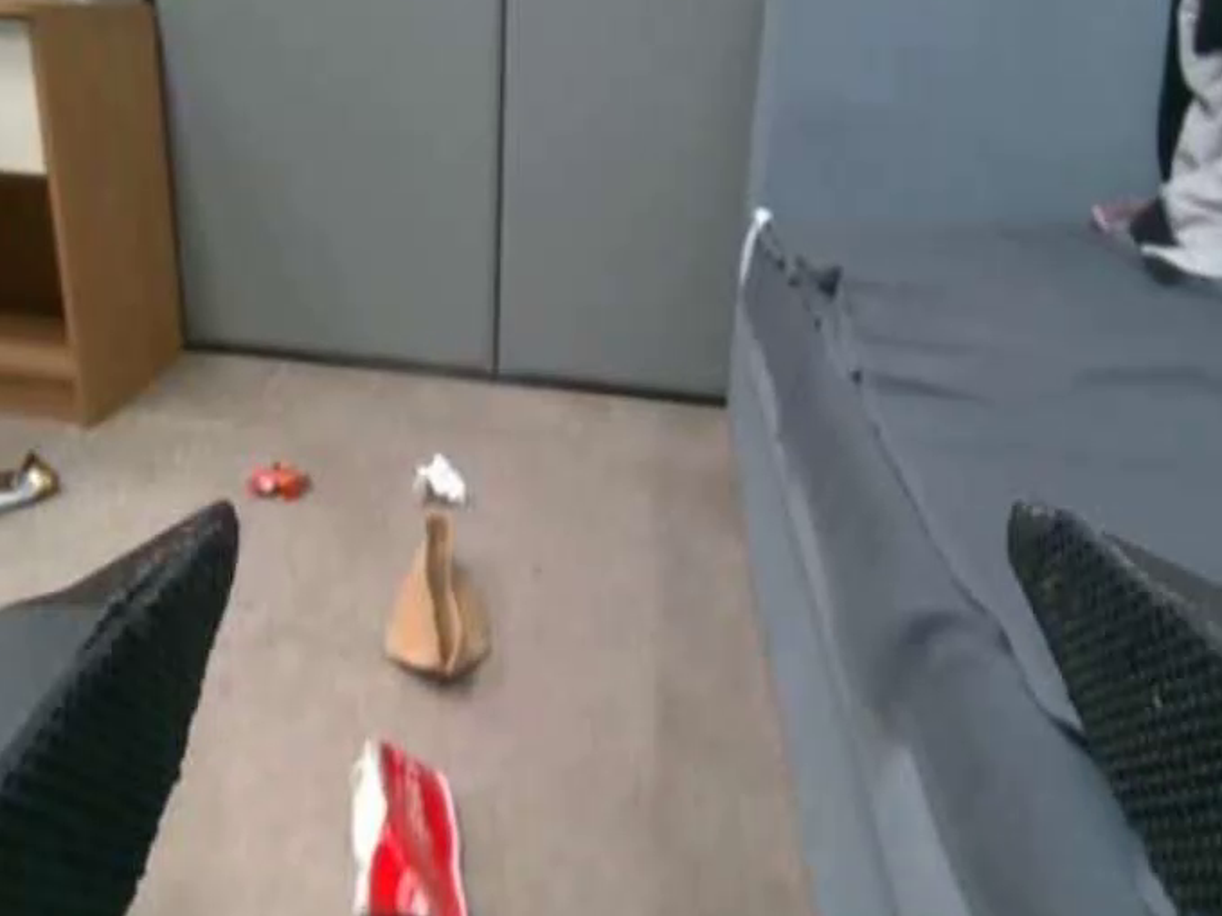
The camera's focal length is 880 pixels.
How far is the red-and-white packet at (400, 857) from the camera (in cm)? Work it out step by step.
Actual size ≈ 7.9 cm
Edges: (355, 859), (461, 856)
Size in pixels = sqrt((461 - 355)^2 + (859 - 856)^2) = 106 px
Depth = focal length * actual size / size in pixels = 880 * 7.9 / 106 = 65.6 cm
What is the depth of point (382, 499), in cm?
112.8
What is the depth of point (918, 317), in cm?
64.6
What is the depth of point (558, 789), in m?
0.717
